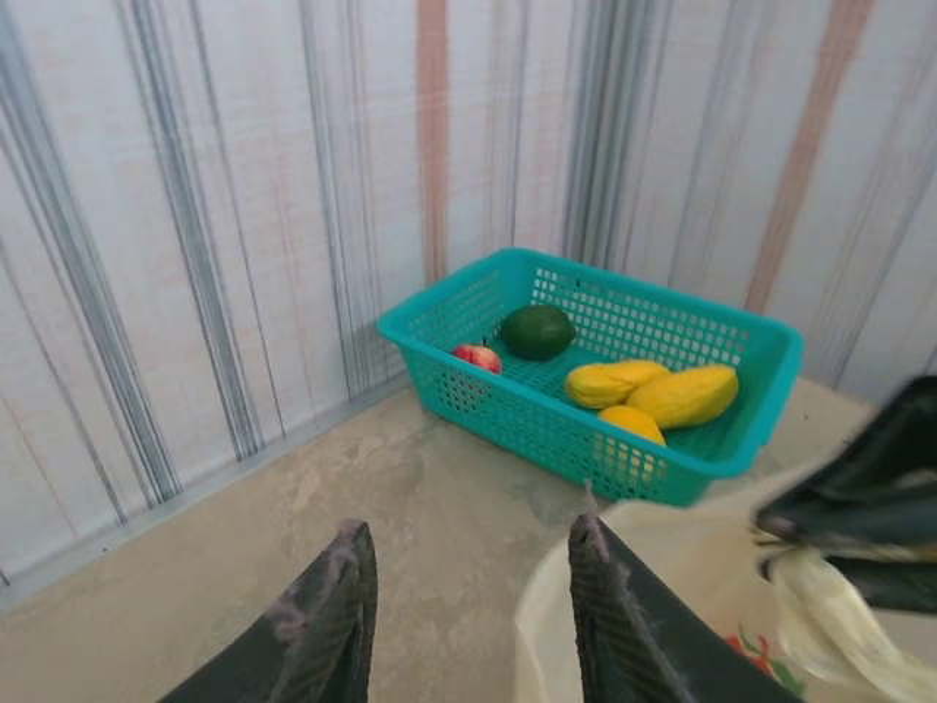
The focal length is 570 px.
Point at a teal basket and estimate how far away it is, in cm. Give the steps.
Location: (513, 418)
Edges: (380, 319), (772, 432)
Span in the image = sqrt((772 - 380)^2 + (432 - 319)^2) = 408 px
True span: about 35.6 cm
Distance from the camera = focal length * true span / span in the image = 570 * 35.6 / 408 = 49.7 cm
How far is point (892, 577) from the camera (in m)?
0.10
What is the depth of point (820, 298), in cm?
68.1
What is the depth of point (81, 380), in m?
0.43
